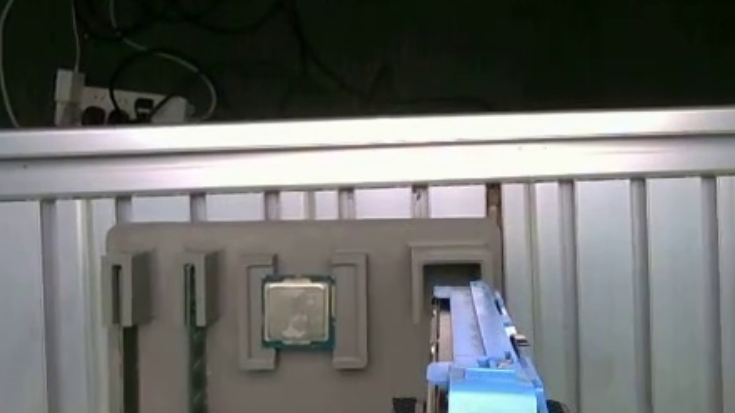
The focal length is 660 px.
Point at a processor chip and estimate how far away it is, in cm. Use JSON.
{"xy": [297, 305], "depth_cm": 33.3}
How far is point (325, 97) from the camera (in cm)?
118.4
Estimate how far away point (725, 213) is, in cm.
36.2
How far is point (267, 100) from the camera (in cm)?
118.0
